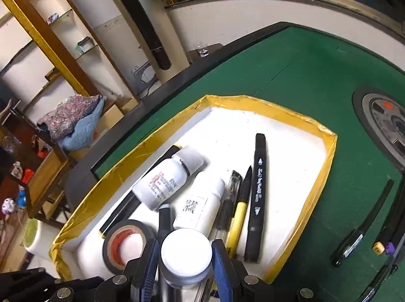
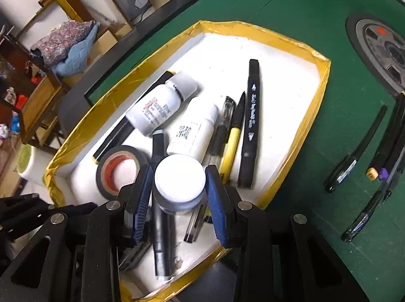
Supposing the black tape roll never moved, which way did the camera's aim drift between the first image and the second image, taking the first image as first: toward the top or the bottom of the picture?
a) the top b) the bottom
b)
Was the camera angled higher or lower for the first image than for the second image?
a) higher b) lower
a)
